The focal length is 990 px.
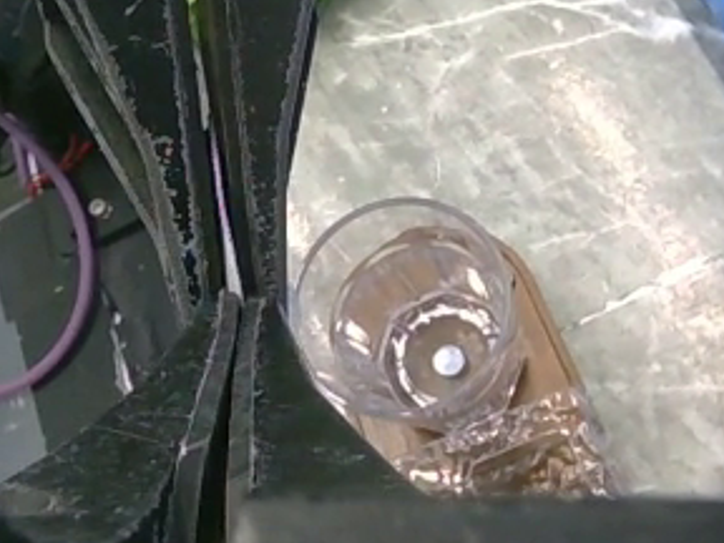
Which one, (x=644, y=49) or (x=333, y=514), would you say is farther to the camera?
(x=644, y=49)

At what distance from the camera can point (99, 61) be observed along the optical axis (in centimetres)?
14.1

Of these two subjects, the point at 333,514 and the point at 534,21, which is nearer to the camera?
the point at 333,514

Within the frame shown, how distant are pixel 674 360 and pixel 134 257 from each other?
0.282 m

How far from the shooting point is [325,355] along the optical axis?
1.302 ft

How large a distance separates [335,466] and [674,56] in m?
0.449

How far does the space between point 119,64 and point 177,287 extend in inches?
1.49

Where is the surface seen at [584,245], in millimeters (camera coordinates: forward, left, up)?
(474, -103, 13)

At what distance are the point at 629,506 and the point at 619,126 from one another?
472 mm

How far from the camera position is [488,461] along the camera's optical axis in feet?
1.153

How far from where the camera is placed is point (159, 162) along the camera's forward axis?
0.140m

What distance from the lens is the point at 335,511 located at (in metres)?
0.035

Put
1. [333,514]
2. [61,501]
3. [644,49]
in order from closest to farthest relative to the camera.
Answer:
[333,514] → [61,501] → [644,49]

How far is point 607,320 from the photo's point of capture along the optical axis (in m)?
0.460

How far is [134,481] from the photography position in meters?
0.080

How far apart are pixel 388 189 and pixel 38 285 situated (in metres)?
0.208

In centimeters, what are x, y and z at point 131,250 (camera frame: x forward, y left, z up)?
(54.3, 12.9, 1.2)

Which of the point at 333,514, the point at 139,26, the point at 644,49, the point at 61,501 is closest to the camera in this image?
the point at 333,514

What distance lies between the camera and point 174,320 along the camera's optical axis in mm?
521

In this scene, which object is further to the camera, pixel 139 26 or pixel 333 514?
pixel 139 26

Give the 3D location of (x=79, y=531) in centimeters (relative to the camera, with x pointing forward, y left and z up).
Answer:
(4.2, 1.2, -1.1)

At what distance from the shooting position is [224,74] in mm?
138

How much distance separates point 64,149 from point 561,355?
30.8cm
